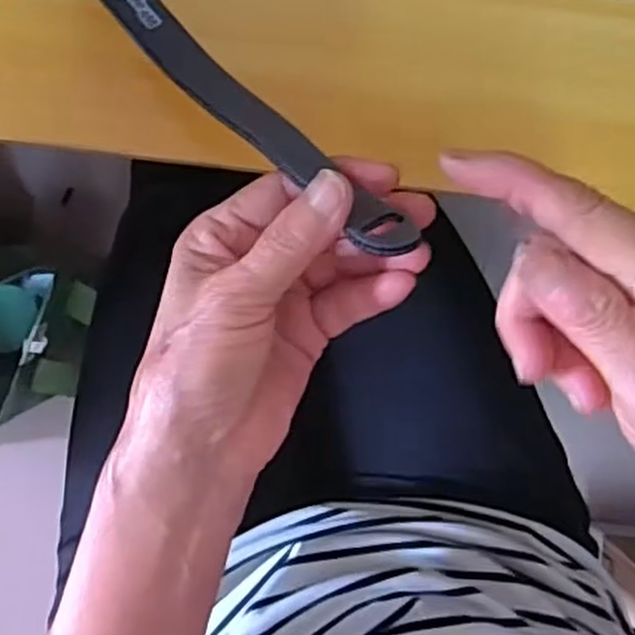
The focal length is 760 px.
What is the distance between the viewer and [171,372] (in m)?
0.248

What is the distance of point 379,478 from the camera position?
0.483 meters

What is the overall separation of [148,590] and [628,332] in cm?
18.3

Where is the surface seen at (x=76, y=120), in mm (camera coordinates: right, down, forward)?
(-107, -87, 328)

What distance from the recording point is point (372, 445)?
1.608ft

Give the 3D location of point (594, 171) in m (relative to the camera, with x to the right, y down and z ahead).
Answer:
(0.136, -0.072, 0.366)

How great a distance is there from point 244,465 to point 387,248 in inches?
3.56

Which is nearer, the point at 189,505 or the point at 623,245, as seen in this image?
the point at 623,245

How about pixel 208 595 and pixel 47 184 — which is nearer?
pixel 208 595

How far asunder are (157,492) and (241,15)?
21.6cm

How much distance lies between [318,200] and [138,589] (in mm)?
150

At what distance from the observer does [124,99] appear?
335mm

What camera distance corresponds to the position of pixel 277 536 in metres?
0.422

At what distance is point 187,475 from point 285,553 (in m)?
0.169

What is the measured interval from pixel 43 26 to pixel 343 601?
0.300 meters

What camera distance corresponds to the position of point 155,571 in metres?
0.274

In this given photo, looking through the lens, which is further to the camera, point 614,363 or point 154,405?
point 154,405

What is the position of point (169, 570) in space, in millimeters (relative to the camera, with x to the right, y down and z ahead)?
(-52, 87, 275)

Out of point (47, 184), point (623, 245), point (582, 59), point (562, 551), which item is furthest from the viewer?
point (47, 184)

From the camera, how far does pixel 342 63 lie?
0.350 metres

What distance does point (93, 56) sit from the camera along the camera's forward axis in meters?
0.325

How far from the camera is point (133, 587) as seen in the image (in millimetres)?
275

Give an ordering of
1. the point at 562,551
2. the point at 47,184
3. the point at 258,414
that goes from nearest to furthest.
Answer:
the point at 258,414 → the point at 562,551 → the point at 47,184
